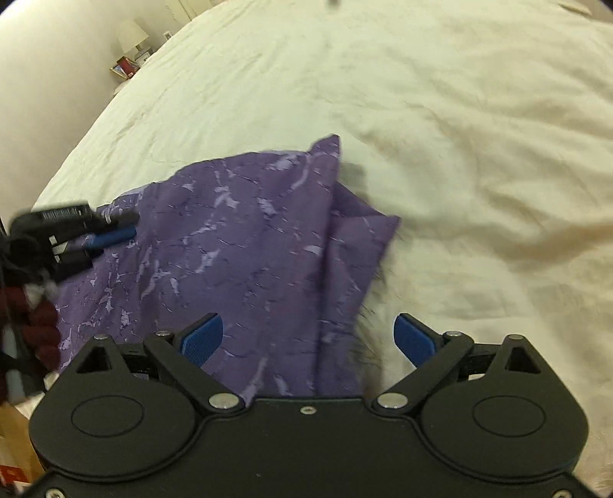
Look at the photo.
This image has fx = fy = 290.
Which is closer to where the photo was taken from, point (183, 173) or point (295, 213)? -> point (295, 213)
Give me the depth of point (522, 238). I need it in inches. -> 6.1 inches
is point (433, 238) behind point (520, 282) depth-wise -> yes
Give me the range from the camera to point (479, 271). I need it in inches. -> 6.5 inches
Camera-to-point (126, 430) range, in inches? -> 1.6 inches
